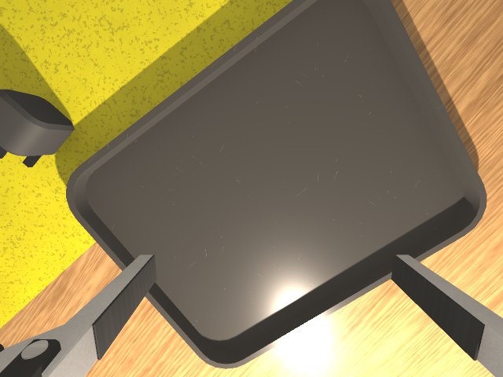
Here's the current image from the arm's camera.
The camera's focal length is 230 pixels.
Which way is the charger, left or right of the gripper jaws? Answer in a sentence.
The side of the gripper that the charger is on is the left.
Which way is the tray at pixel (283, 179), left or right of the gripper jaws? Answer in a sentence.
The side of the gripper that the tray is on is the right.
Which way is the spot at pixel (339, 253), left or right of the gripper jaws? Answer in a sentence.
The side of the gripper that the spot at pixel (339, 253) is on is the right.
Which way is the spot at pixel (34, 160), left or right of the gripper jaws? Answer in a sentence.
The side of the gripper that the spot at pixel (34, 160) is on is the left.
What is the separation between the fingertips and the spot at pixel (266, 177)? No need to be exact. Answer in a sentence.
Measured at the fingertips, my distance to the spot at pixel (266, 177) is 12 cm.
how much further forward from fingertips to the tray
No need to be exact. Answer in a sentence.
Along where the gripper points, the separation between its tips and the tray is 11 cm.
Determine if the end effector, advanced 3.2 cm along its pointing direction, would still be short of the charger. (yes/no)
Yes
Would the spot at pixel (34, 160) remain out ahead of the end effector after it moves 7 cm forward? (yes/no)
Yes
